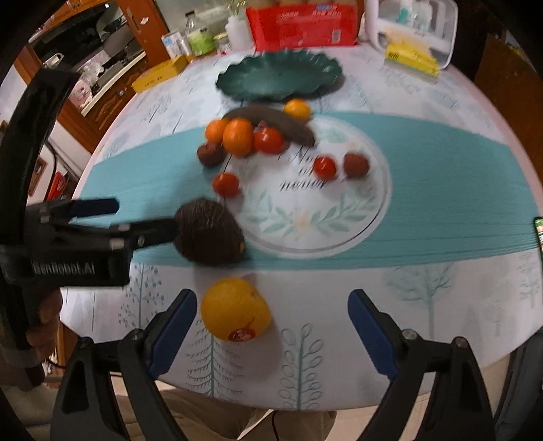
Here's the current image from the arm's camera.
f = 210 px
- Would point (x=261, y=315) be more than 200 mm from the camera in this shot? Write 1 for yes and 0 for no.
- 0
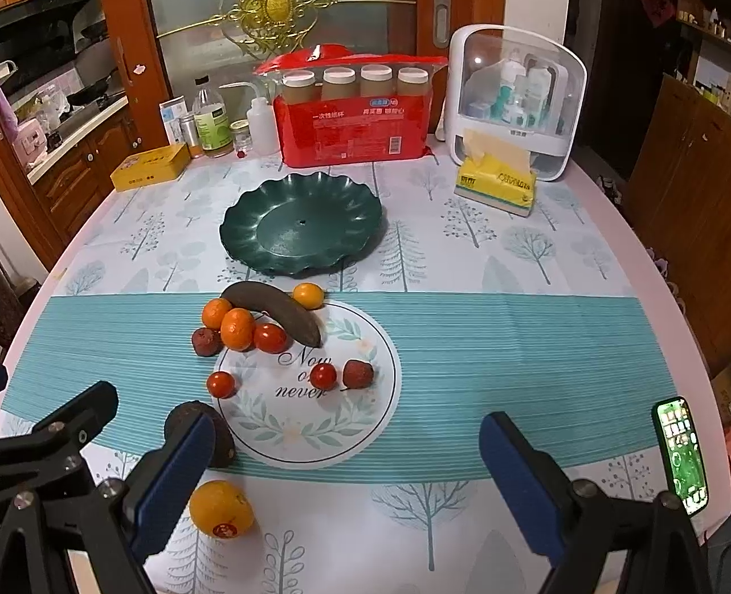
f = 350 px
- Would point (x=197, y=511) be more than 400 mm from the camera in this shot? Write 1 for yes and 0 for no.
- 0
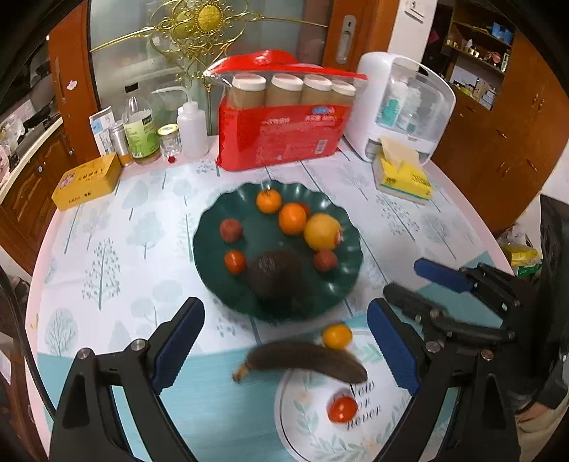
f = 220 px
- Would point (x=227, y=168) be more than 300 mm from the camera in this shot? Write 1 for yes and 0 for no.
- 1
